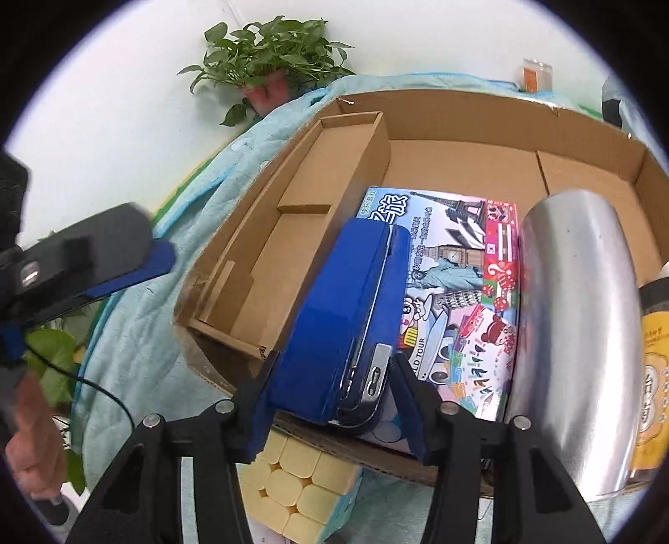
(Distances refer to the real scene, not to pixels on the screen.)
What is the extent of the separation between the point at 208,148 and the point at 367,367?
0.866m

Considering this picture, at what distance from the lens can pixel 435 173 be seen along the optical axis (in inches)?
10.55

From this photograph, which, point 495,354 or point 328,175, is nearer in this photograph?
point 495,354

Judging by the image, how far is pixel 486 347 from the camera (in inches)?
4.71

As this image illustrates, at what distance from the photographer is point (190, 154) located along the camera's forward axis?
630 mm

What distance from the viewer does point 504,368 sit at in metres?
0.110

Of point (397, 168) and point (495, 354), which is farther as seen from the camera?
point (397, 168)

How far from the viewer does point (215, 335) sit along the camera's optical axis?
0.147 metres

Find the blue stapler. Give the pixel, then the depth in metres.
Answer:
(343,310), 0.123 metres

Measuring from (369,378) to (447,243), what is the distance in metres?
0.104

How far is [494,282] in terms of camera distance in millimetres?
137

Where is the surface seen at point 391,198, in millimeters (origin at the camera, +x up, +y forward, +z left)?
(73, 197, -44)

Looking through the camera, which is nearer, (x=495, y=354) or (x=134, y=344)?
(x=495, y=354)

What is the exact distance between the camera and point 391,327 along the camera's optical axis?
13.1 centimetres

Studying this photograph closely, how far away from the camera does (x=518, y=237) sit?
0.142 metres

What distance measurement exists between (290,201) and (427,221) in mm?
123

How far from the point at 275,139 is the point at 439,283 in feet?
1.648

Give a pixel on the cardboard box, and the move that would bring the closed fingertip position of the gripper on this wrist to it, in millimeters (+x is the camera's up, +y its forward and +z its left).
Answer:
[481, 109], offset (279, 114, -194)

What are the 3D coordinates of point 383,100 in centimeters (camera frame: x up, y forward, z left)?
(26.7, 28.9, -6.6)
